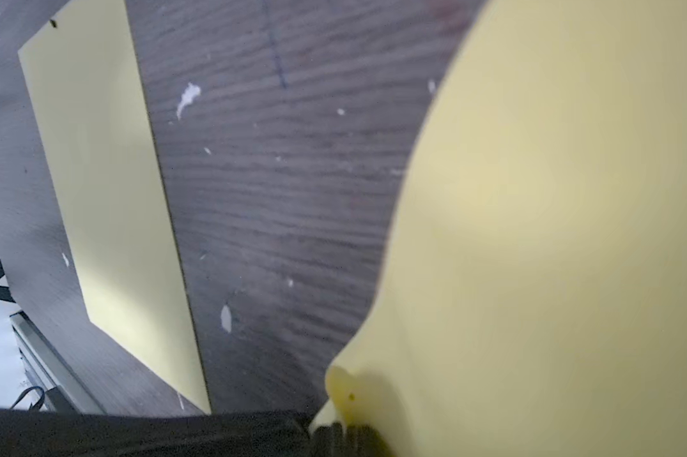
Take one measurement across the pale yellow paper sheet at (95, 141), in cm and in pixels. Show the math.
True size ≈ 14.3 cm
Edge pixels: (66, 5), (143, 363)
Apparent size = √((143 − 66)² + (363 − 5)²) = 366 px
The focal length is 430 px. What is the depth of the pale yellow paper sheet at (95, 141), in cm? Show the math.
Depth = focal length × true size / apparent size = 430 × 14.3 / 366 = 16.8 cm
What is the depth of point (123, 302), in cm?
19.7
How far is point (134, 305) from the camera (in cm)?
18.8
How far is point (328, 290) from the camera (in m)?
0.09
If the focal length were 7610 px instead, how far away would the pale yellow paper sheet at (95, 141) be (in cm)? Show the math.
Depth = focal length × true size / apparent size = 7610 × 14.3 / 366 = 297.3 cm
